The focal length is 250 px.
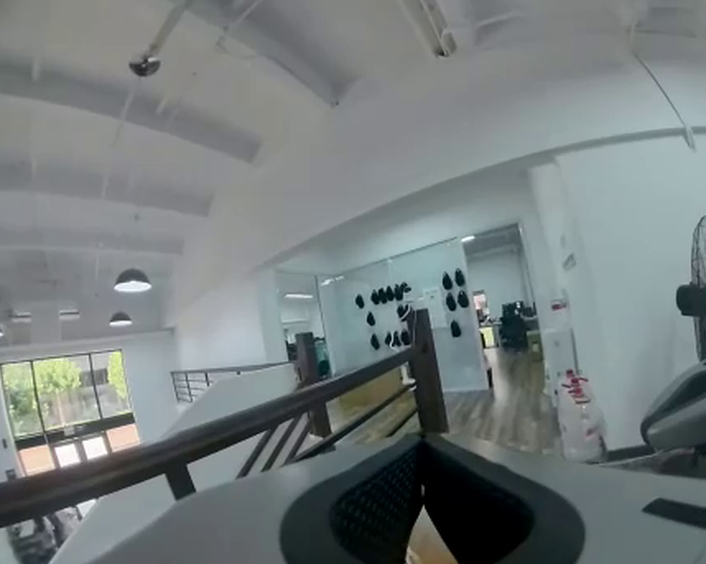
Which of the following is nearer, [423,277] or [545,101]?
[545,101]

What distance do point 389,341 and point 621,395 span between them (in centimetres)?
340.1

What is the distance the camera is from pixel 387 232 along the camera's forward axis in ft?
12.829

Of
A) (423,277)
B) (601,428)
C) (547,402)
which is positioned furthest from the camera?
(423,277)

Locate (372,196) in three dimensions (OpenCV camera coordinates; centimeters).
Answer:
(14.5, -70.8, 203.9)

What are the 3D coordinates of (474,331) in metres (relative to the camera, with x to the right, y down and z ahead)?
(1.732, 0.698, 3.221)

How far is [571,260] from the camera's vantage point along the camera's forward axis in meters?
1.452

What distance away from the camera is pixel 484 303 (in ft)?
17.483

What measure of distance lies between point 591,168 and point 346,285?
13.270 feet

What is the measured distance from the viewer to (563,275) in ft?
6.080

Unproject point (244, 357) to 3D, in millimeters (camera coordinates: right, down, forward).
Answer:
(-1656, 1084, 3629)

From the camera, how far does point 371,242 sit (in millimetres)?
4080

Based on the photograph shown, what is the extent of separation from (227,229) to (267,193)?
3.363 feet

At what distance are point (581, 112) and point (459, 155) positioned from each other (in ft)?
2.980

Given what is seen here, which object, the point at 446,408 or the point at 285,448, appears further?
the point at 446,408

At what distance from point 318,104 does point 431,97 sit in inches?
51.35

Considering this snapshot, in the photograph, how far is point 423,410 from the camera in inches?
59.61

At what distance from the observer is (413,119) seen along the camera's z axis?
1.856 m

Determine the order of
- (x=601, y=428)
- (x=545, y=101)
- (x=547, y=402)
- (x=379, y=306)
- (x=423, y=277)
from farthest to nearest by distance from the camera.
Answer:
1. (x=379, y=306)
2. (x=423, y=277)
3. (x=547, y=402)
4. (x=545, y=101)
5. (x=601, y=428)

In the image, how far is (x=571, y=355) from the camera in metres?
1.754

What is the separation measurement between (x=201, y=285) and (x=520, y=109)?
192.80 inches

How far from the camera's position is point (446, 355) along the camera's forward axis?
11.318 ft

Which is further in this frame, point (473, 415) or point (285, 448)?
point (473, 415)
